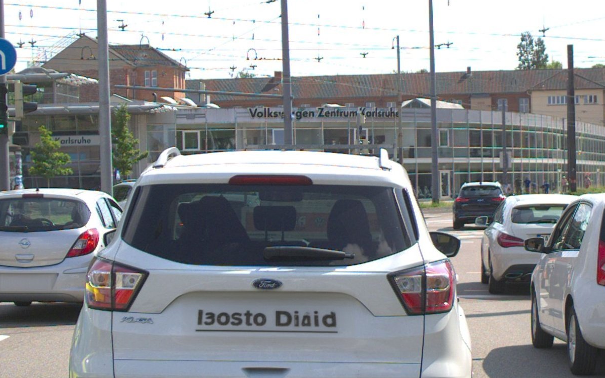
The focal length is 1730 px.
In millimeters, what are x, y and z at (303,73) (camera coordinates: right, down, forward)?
(42, -5027, 75761)

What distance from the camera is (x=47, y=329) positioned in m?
18.1

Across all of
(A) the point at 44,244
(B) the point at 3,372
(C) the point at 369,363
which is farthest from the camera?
(A) the point at 44,244

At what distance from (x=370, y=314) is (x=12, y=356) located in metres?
8.62

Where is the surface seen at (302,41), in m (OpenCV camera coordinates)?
(0.00, -6.46, 75.76)

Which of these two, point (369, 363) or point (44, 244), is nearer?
point (369, 363)

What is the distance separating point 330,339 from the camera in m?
7.01

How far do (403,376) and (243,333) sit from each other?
68 cm

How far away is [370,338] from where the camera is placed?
702 centimetres

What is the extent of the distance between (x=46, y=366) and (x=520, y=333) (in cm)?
572

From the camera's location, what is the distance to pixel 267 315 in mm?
7031

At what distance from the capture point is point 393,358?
23.0ft

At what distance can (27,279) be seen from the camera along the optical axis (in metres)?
18.3

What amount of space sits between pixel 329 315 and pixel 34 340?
398 inches

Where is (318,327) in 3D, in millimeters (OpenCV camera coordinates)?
(63, 561, 7027)

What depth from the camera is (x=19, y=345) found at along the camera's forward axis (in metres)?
16.2

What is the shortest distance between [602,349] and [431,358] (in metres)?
6.57

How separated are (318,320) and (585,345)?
24.6 ft

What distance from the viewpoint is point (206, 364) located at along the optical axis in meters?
7.03

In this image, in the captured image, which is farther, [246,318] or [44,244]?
[44,244]

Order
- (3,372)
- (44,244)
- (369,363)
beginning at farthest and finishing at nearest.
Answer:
(44,244), (3,372), (369,363)

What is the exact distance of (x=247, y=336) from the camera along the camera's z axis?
707 cm
